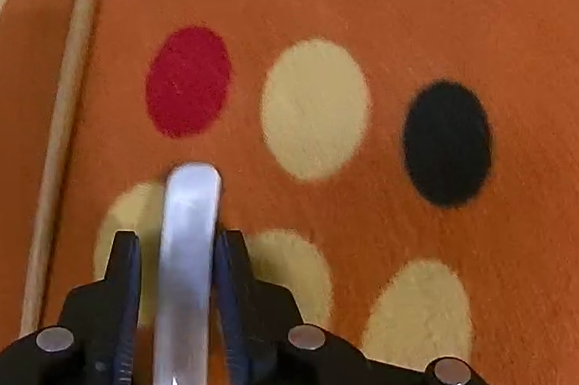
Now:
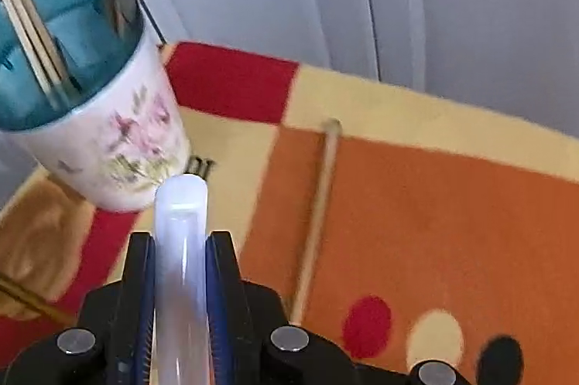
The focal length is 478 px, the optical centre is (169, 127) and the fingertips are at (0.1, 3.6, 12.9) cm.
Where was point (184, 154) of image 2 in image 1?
out of view
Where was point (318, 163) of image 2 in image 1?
out of view
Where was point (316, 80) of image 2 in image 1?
out of view
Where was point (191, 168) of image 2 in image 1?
out of view
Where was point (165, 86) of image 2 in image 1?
out of view
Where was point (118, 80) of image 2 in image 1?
out of view
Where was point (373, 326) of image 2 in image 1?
[199, 71]
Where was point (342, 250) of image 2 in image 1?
out of view
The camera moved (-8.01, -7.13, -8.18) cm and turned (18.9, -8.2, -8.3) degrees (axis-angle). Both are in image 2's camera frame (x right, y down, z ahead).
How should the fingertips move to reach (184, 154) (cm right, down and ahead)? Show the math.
Same point in image 1: out of view, so can't triangulate
Depth ≈ 34.1 cm
Right of the camera = (x - centre x) * depth / focal length = (184 - 169) * 34.1 / 478 = 1.1 cm
Down from the camera = (y - centre y) * depth / focal length = (154 - 127) * 34.1 / 478 = 1.9 cm
From the fingertips = (right, down, depth) - fingertips = (1.1, 1.9, 34.1) - (0.1, 3.6, 12.9) = (1.0, -1.7, 21.2) cm
Between the fingers? no
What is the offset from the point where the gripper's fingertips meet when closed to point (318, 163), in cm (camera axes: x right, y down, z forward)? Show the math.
Same point in image 1: out of view, so can't triangulate
Depth ≈ 30.1 cm
Right of the camera ≈ 9.7 cm
Down from the camera ≈ 2.3 cm
From the fingertips = (right, down, depth) - fingertips = (9.7, 2.3, 30.1) - (0.1, 3.6, 12.9) = (9.6, -1.3, 17.2) cm
Between the fingers? no
